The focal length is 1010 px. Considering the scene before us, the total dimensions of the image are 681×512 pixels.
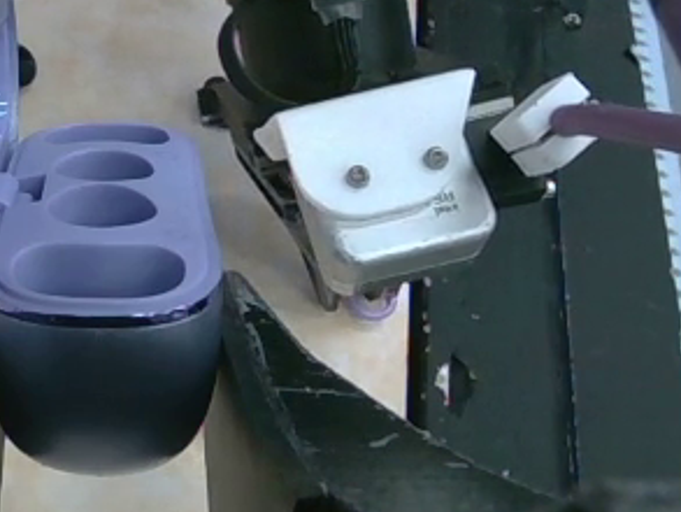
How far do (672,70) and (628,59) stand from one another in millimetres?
27

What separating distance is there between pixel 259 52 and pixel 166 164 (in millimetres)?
201

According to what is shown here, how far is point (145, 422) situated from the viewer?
4.15 inches

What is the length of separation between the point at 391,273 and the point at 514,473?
183mm

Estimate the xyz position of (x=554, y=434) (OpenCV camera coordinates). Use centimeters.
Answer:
(8.1, 6.9, 43.7)

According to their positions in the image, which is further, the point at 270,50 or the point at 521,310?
the point at 521,310

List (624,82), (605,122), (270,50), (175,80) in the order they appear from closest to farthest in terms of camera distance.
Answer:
(605,122)
(270,50)
(175,80)
(624,82)

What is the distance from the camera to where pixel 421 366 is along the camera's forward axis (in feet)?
1.421

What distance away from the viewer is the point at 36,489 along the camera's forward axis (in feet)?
1.139

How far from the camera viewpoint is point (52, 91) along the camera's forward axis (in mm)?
429

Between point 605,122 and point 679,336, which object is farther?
point 679,336

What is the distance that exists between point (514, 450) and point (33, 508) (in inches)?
7.48

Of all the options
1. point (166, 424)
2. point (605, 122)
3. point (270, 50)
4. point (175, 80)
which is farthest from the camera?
point (175, 80)

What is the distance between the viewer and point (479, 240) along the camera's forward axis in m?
0.263

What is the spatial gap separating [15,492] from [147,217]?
0.256 meters

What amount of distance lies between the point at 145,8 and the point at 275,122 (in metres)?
0.240

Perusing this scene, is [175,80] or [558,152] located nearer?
[558,152]

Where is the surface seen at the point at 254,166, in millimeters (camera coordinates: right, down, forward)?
(-29, -29, 329)

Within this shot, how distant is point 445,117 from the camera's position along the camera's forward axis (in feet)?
0.861

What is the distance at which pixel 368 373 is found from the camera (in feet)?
1.381

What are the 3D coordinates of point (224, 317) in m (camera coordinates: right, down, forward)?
(-0.014, 0.007, 0.119)

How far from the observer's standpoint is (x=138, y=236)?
4.36 inches

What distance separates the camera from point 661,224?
510mm
